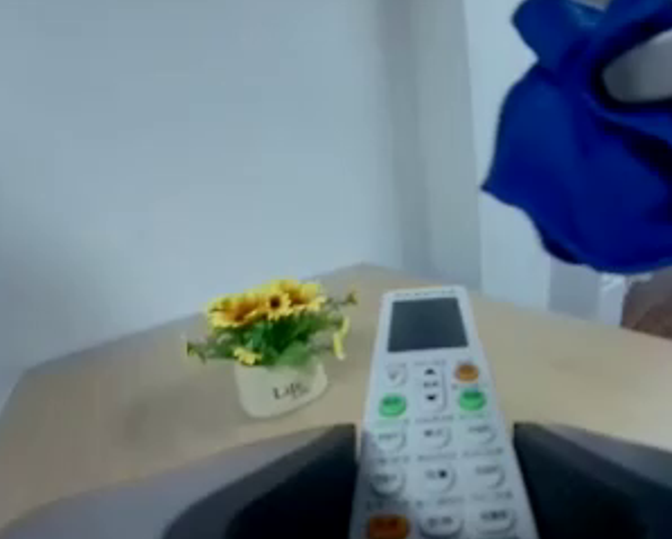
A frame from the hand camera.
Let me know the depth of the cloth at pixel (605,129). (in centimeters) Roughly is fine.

11 centimeters.

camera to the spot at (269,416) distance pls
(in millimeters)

428 millimeters.

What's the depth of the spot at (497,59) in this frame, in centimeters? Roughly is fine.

93 centimeters.

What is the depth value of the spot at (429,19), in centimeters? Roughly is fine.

95 centimeters.

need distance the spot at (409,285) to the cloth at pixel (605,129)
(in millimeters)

732 millimeters.

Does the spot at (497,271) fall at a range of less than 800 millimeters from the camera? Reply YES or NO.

NO.

